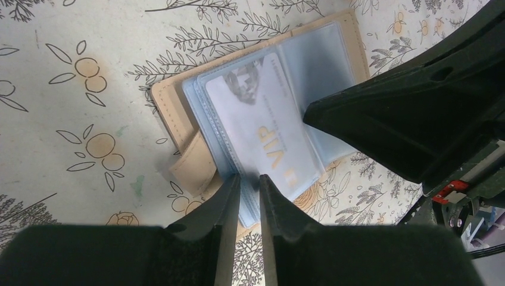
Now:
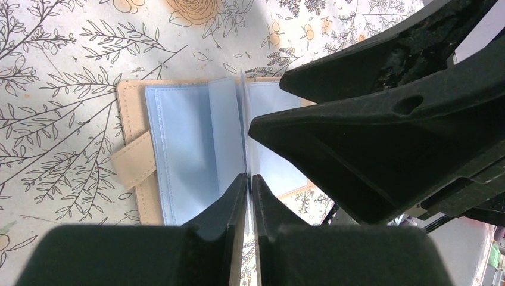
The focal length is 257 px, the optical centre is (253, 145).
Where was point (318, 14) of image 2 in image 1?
[434, 13]
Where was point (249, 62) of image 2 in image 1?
[376, 43]
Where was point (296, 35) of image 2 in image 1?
[414, 28]
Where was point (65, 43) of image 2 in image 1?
out of view
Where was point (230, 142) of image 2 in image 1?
hidden
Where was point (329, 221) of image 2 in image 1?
[413, 214]
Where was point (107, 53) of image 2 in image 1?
[283, 6]
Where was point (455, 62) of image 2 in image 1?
out of view
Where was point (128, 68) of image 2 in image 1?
[294, 22]
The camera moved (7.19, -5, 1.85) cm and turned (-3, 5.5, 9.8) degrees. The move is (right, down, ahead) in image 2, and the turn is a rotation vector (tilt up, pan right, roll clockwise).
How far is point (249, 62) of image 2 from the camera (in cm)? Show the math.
Same point in image 1: (376, 43)
Lens distortion: small
Corrected for the turn = (376, 43) rotated by (3, -5.5, -9.8) degrees = (330, 14)
Shift in x = 330 - 249 = 81 px
Pixels from centre = 330 - 253 = 77 px
Depth = (focal length · move right - pixels from centre · move ahead) / shift = (257 · 7.19 - 77 · 1.85) / 81 = (1847.83 - 142.45) / 81 = 1705.38 / 81 = 21.1 cm
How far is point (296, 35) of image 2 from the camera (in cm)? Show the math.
Same point in image 1: (414, 28)
Lens distortion: small
Corrected for the turn = (414, 28) rotated by (3, -5.5, -9.8) degrees = (363, -6)
Shift in x = 363 - 296 = 67 px
Pixels from centre = 363 - 253 = 110 px
Depth = (focal length · move right - pixels from centre · move ahead) / shift = (257 · 7.19 - 110 · 1.85) / 67 = (1847.83 - 203.5) / 67 = 1644.33 / 67 = 24.5 cm
